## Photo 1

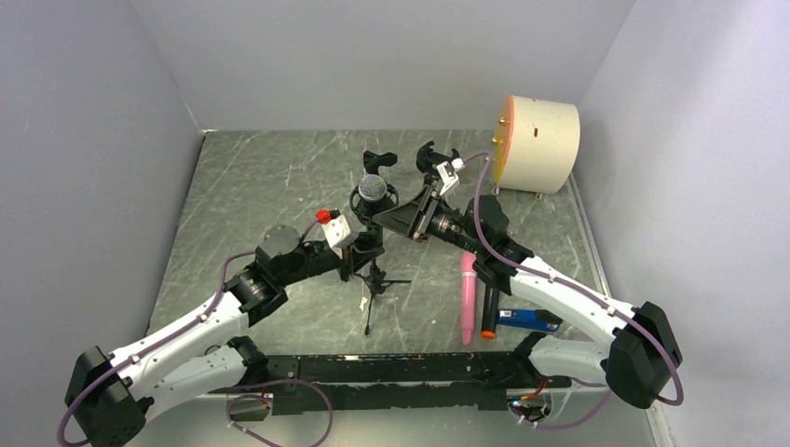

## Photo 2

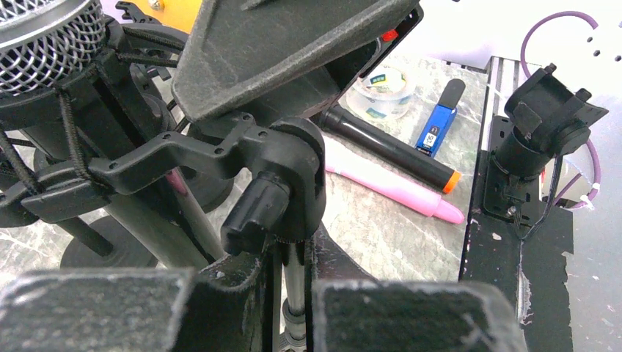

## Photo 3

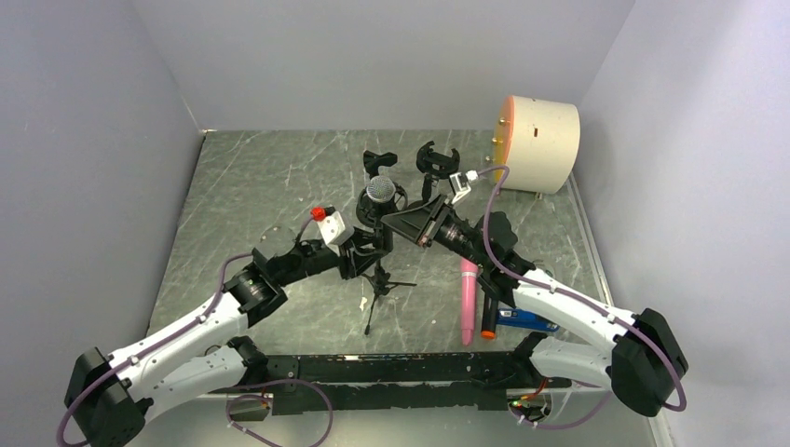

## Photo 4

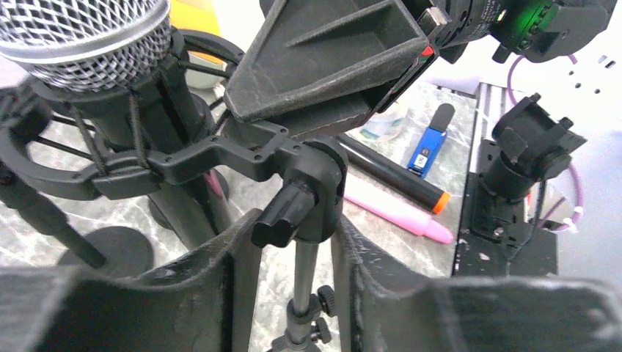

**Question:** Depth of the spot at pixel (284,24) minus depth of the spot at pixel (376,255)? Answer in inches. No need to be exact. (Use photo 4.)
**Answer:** 1

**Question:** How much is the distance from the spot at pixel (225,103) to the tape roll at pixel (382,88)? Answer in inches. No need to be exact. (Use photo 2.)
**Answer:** 19

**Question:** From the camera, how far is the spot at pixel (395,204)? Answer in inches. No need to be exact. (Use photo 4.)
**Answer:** 17

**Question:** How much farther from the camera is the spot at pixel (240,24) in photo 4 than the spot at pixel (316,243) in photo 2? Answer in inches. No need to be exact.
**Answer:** 16

